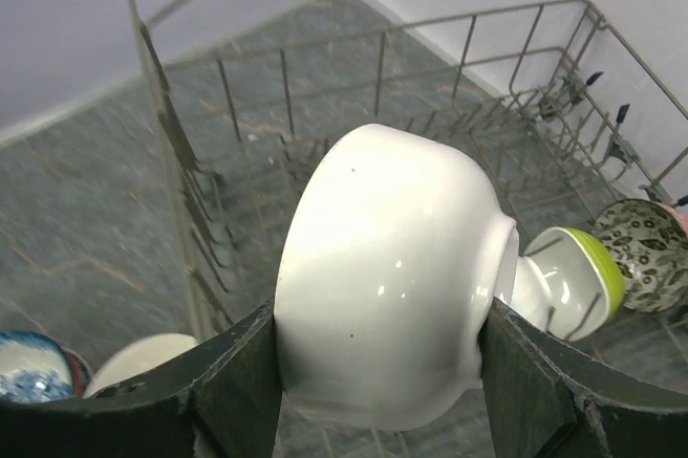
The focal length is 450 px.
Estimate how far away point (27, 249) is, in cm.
49.6
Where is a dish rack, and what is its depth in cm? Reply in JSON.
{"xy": [256, 107], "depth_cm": 62.6}
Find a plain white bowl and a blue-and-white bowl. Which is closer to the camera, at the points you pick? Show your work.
Plain white bowl: at (399, 259), depth: about 11.9 cm
Blue-and-white bowl: at (13, 366), depth: about 37.7 cm
Depths: 11.9 < 37.7
Closer to the camera: plain white bowl
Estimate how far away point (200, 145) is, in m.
0.59
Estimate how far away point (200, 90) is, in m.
0.63
